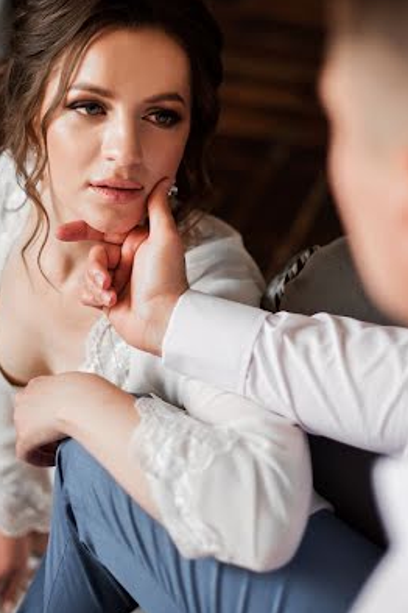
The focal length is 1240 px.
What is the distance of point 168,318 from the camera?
3.79 ft

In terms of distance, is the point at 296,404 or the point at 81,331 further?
the point at 81,331

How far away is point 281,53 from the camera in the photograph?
260cm

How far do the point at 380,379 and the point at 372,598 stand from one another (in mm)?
311

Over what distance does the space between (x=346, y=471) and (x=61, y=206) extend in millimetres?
476

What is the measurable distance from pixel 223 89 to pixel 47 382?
1.36 meters

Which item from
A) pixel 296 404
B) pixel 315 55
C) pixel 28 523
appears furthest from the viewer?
pixel 315 55

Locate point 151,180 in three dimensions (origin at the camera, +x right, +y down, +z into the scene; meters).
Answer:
(-0.06, -0.14, 1.33)

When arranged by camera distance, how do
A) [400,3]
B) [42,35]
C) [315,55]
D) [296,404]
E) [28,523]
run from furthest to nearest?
[315,55] > [28,523] > [42,35] > [296,404] > [400,3]

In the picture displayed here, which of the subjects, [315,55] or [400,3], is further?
[315,55]

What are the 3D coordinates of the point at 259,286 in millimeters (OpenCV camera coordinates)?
(63, -23, 1413)

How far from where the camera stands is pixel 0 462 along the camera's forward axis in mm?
1541

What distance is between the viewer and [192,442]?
1110 mm

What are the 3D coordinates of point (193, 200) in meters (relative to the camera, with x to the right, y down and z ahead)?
(-0.01, -0.12, 1.45)

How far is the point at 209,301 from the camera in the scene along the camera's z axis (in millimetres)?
1150

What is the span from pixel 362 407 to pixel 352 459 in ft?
0.25

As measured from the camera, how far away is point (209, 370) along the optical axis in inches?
44.9

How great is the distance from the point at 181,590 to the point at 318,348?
0.80 ft

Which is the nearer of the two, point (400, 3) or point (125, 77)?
point (400, 3)

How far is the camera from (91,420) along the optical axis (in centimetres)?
115

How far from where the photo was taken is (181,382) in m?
1.24

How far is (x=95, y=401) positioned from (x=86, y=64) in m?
0.36

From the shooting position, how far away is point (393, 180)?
0.72 meters
